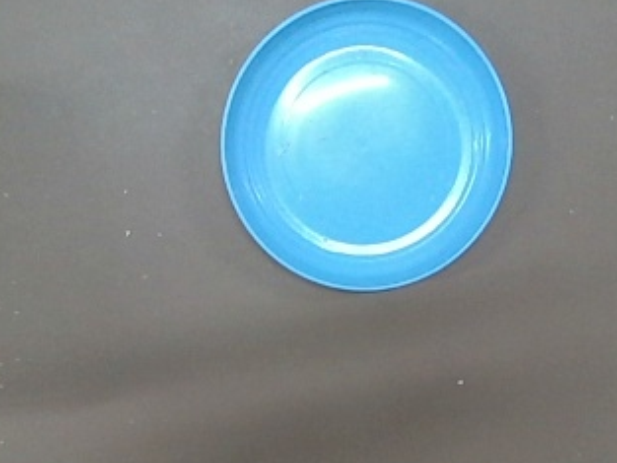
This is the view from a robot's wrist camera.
the blue plate width estimate:
198 mm
